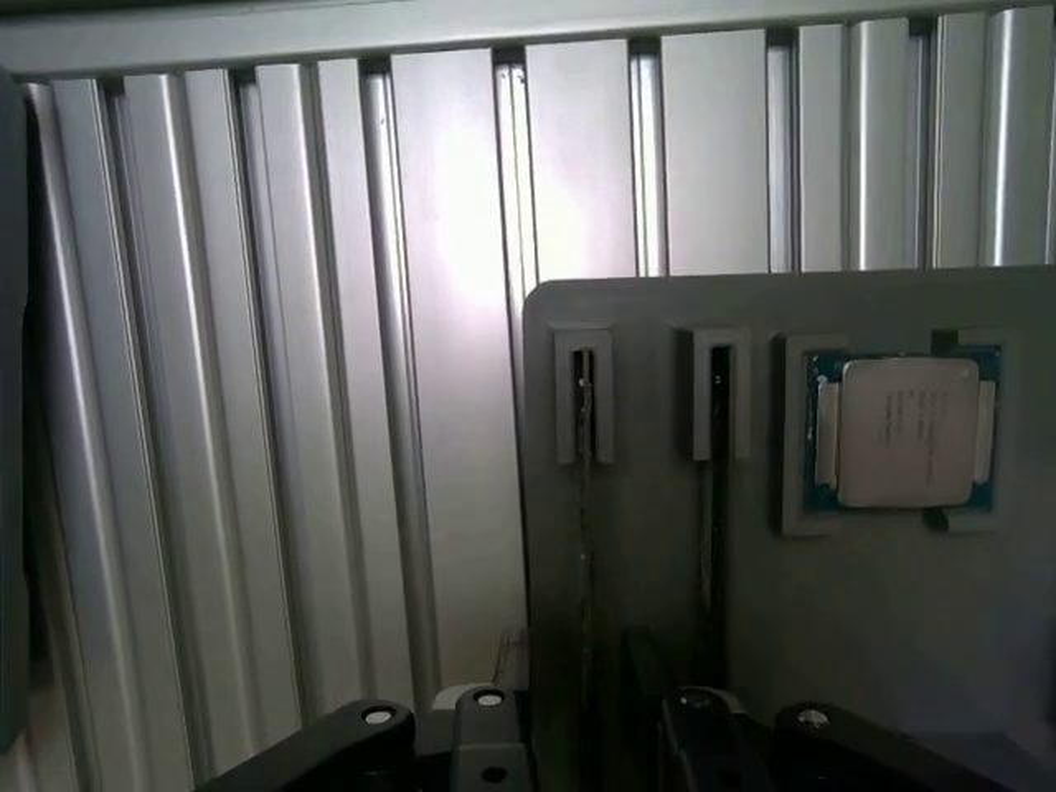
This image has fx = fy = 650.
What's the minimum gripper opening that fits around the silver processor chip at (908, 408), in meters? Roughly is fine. About 0.04 meters.
